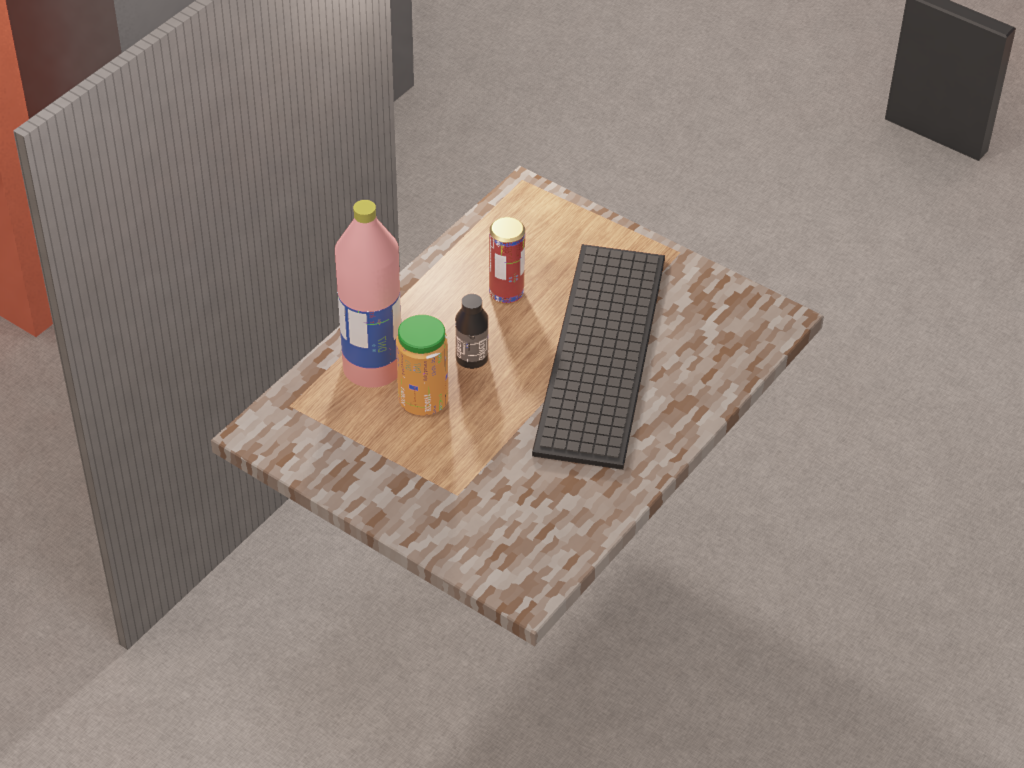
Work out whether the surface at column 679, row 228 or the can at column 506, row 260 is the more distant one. surface at column 679, row 228
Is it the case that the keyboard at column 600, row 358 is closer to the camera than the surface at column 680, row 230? yes
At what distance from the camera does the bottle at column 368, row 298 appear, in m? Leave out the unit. 2.96
